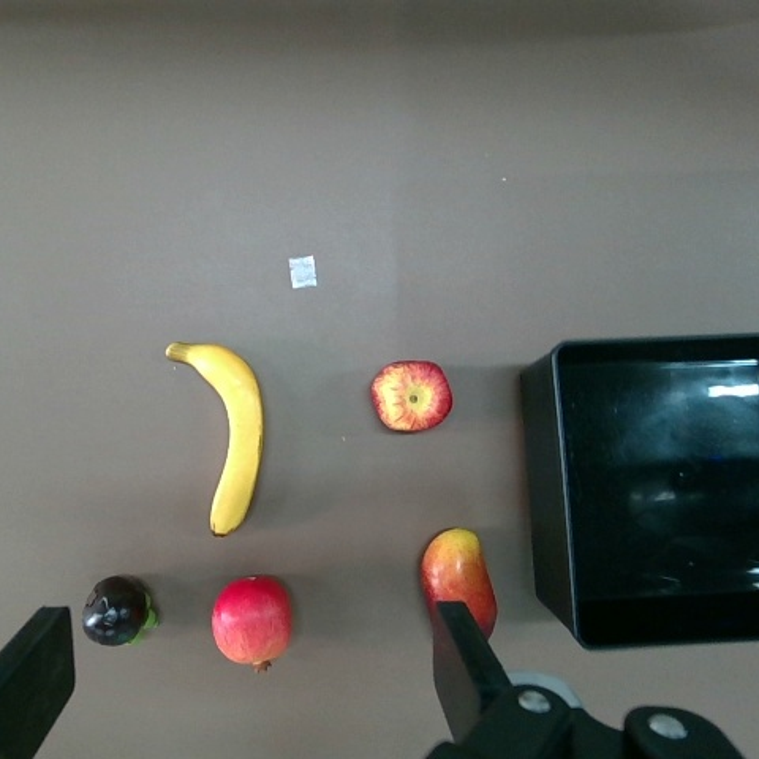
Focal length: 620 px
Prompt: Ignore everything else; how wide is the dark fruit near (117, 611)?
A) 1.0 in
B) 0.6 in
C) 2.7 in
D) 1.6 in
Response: C

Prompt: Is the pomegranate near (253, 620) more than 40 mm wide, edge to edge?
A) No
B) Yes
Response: B

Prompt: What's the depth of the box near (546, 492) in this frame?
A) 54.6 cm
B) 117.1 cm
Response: A

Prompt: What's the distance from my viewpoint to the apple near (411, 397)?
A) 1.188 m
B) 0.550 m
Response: B

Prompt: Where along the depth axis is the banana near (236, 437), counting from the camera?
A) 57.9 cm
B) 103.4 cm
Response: A

